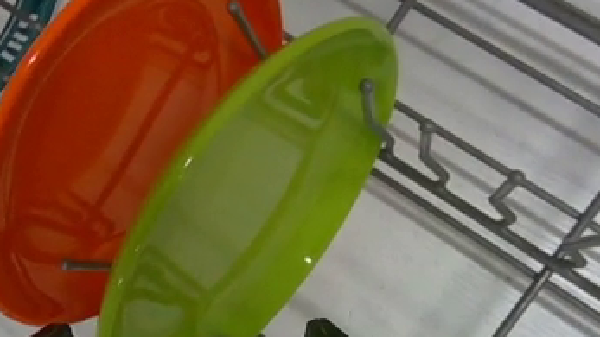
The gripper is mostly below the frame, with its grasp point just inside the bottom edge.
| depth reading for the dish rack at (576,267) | 0.290 metres. |
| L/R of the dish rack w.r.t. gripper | Right. |
